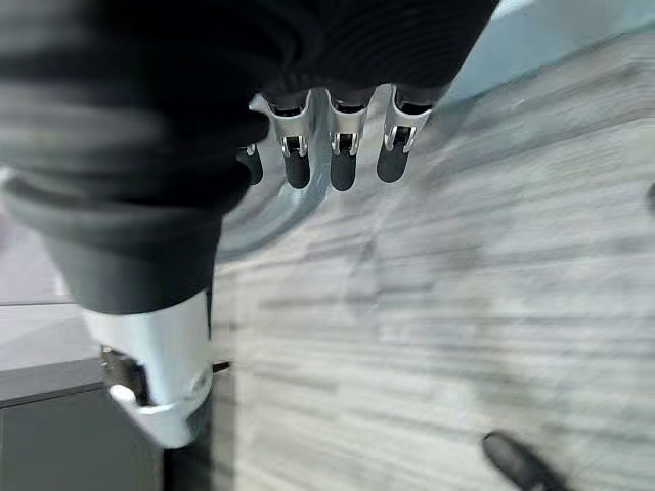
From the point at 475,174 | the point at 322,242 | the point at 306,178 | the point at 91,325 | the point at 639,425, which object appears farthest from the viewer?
the point at 322,242

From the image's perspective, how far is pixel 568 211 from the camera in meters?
0.500

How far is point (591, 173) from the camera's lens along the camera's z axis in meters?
0.482

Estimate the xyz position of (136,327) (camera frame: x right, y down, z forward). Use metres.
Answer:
(-0.033, 0.012, 0.061)

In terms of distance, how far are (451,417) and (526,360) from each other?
0.564ft

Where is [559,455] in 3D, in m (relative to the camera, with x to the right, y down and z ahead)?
(0.380, 0.296, 0.495)

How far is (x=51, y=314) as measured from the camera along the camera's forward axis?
3.410ft

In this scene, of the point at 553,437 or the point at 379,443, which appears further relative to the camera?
the point at 379,443

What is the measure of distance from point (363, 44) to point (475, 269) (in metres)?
0.586

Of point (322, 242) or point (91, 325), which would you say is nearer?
point (91, 325)

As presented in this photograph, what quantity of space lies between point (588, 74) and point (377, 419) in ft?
2.346

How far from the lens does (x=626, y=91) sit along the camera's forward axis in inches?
17.82

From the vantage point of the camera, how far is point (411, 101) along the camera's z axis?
4.92 inches

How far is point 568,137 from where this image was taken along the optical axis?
50.0 cm

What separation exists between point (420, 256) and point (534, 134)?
274 mm

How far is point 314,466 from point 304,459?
36 mm

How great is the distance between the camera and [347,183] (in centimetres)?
20.6

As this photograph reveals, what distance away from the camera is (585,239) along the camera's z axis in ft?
1.594

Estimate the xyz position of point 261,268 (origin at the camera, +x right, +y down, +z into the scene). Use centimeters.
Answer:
(-15.3, 2.0, 100.1)

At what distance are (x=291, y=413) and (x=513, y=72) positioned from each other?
2.859 feet

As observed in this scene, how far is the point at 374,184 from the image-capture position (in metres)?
0.739

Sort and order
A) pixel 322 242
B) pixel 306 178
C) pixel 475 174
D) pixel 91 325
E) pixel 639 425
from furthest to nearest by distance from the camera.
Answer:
pixel 322 242 → pixel 475 174 → pixel 639 425 → pixel 306 178 → pixel 91 325

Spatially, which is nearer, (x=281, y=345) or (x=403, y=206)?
(x=403, y=206)
